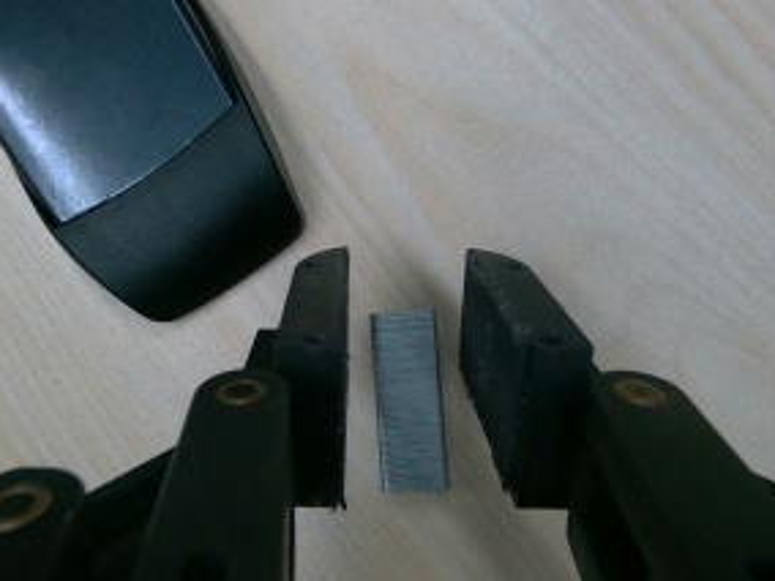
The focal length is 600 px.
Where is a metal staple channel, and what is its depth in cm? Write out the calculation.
Position in the image: (410, 429)
Opposite edges: (403, 312), (416, 488)
Span in the image = √((416 - 403)² + (488 - 312)²) = 176 px
Real span ≈ 3.3 cm
Distance = focal length · real span / span in the image = 600 · 3.3 / 176 = 11.2 cm
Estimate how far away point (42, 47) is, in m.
0.118
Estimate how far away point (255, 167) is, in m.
0.114
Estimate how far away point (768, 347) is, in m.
0.116
